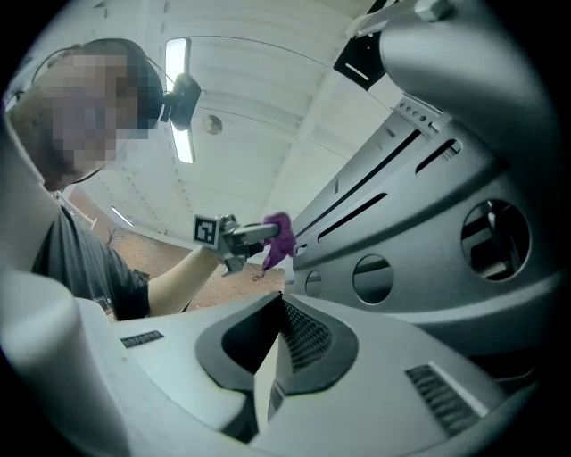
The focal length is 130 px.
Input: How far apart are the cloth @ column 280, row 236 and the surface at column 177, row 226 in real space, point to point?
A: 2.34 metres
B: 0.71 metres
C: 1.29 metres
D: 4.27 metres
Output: D
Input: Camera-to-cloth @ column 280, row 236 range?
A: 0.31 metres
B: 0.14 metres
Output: A
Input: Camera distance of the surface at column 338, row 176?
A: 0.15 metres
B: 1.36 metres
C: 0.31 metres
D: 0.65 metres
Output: C
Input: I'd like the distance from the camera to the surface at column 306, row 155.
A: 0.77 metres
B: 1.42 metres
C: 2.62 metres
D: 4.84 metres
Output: B
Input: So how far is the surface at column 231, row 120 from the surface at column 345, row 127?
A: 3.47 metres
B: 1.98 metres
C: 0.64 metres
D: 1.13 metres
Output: D
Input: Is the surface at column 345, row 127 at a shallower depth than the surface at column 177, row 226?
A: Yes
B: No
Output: A
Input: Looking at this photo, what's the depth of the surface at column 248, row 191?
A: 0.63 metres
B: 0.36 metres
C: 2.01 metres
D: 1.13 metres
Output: C
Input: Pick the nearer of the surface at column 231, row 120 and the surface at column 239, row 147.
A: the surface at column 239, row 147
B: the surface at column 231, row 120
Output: B
